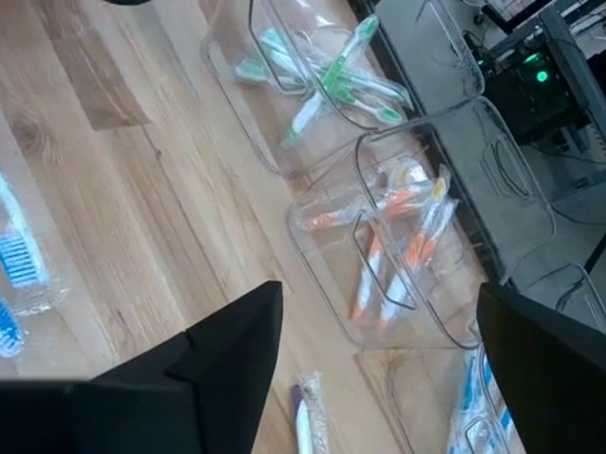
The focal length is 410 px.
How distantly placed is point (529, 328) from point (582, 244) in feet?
11.34

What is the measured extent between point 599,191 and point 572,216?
10.21 inches

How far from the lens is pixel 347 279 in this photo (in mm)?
369

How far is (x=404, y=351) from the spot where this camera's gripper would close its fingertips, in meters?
0.30

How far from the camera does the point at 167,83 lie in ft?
1.10

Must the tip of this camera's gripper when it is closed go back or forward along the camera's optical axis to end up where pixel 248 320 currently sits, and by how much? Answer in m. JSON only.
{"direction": "back", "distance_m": 0.026}

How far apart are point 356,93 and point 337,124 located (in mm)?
48

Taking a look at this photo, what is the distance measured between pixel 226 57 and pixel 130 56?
86mm

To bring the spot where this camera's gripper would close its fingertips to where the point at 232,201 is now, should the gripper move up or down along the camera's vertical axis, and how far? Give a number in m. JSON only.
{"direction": "up", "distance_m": 0.039}

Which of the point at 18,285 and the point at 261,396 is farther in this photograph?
the point at 18,285

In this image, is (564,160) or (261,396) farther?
(564,160)

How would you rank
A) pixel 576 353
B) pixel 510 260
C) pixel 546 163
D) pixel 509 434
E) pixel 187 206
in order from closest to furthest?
pixel 576 353, pixel 187 206, pixel 509 434, pixel 510 260, pixel 546 163

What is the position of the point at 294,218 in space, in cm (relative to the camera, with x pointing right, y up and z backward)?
(-0.6, 0.7, -36.0)

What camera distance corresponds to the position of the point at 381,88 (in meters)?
0.46

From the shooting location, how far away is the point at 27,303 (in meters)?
0.24

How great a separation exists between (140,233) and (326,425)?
0.19 meters

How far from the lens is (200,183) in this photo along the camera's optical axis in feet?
1.05

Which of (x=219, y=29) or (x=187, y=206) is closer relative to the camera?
(x=187, y=206)

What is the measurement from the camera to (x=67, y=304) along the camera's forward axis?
24.7 cm

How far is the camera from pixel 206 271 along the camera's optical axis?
30.0 cm

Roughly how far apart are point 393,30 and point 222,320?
0.51 metres

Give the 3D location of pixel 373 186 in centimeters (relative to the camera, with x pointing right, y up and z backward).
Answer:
(7.5, 4.4, -43.3)

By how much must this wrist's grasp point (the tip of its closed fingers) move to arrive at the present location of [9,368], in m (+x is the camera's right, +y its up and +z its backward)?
(-0.170, -0.054, -0.116)

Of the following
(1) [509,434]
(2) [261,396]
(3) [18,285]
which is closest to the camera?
(2) [261,396]

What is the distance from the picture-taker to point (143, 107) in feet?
1.04

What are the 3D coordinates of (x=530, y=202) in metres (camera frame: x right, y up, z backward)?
(0.256, 0.028, -0.438)

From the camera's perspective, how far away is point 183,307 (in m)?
0.28
